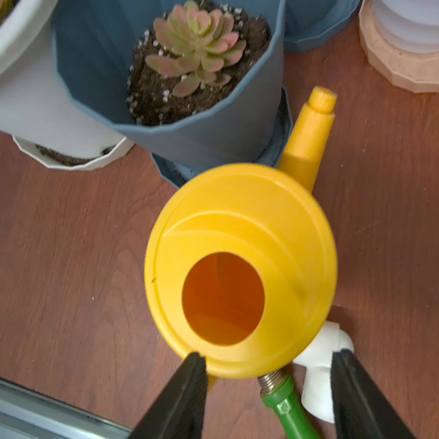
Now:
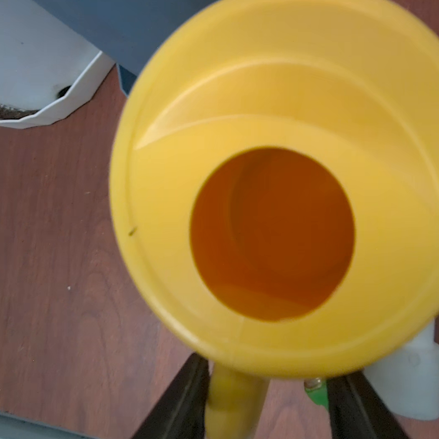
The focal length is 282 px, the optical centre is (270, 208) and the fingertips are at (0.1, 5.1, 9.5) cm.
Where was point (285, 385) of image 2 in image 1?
[248, 392]
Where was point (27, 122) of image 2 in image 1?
[76, 168]
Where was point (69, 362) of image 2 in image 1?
[86, 356]
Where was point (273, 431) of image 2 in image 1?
[235, 426]
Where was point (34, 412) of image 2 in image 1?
[55, 391]
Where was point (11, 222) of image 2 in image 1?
[53, 242]
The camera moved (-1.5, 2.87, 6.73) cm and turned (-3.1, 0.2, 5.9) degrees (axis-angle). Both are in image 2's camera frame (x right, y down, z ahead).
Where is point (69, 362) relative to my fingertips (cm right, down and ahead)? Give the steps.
Match in image 1: (86, 356)
Lens distortion: small
Without the rotation = (86, 356) rotated by (3.1, -0.2, -5.9) degrees = (105, 355)
Disparity in x = 105 - 69 = 36 px
Pixels from centre = 105 - 270 = -165 px
Depth = (focal length · move right - pixels from centre · move ahead) / disparity = (282 · (-1.5) - (-165) · 6.73) / 36 = (-423 - (-1110.45)) / 36 = 687.45 / 36 = 19.1 cm
Right of the camera ≈ -13.6 cm
Down from the camera ≈ 9.8 cm
From the fingertips = (right, down, depth) - fingertips = (-13.6, 9.8, 19.1) - (0.1, 5.1, 9.5) = (-13.7, 4.7, 9.6) cm
Between the fingers? no
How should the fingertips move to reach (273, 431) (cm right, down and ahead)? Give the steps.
Match in image 1: (235, 426)
Lens distortion: small, but non-square pixels can throw off triangulation
Depth ≈ 16.7 cm
Right of the camera ≈ 0.2 cm
Down from the camera ≈ 12.4 cm
From the fingertips = (right, down, depth) - fingertips = (0.2, 12.4, 16.7) - (0.1, 5.1, 9.5) = (0.1, 7.3, 7.2) cm
Between the fingers? no
